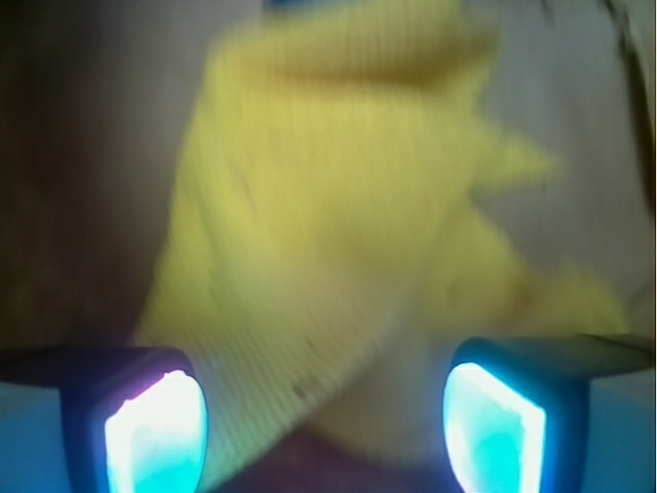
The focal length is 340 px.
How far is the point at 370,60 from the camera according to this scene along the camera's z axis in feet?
0.342

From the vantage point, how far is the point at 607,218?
4.18 inches

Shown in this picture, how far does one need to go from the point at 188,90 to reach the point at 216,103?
0.033ft

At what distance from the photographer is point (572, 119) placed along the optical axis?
0.105 metres

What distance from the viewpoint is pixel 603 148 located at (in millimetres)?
104

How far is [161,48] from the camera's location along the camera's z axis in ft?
0.344

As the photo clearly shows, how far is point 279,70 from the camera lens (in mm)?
105

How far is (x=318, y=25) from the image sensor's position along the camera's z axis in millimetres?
103

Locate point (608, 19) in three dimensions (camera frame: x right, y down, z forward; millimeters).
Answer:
(102, -80, 100)

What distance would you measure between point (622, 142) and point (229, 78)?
132 mm

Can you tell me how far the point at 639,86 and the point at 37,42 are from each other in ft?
0.688

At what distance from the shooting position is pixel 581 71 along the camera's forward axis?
4.05 inches

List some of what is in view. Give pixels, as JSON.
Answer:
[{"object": "yellow cloth", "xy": [339, 225]}]

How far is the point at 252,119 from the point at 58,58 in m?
0.074

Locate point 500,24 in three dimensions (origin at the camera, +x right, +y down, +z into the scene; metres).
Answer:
(0.062, -0.075, 0.104)
